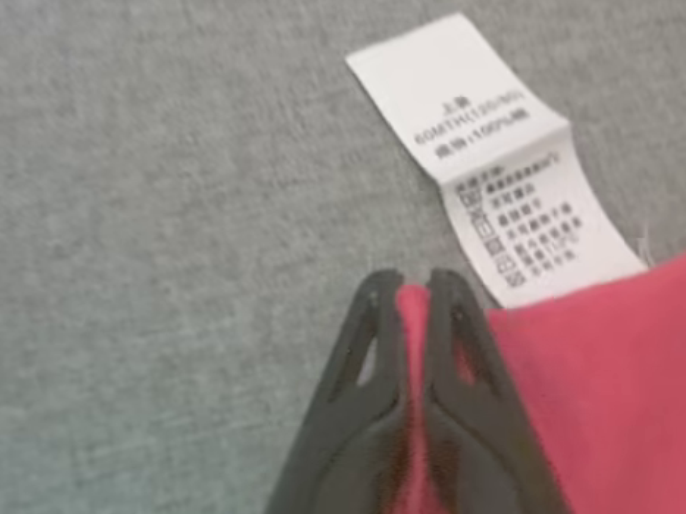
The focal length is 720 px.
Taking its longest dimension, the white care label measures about two inches.
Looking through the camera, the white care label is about five inches away.
